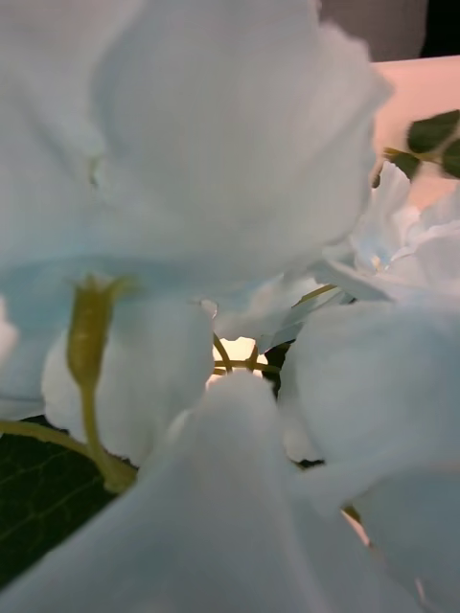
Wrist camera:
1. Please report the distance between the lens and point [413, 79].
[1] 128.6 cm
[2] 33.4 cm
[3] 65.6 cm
[2] 33.4 cm
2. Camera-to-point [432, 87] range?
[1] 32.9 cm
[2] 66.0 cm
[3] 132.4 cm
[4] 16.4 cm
[1] 32.9 cm
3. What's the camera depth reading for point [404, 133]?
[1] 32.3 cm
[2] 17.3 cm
[1] 32.3 cm
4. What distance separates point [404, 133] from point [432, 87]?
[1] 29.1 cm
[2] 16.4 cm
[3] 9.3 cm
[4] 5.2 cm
[4] 5.2 cm
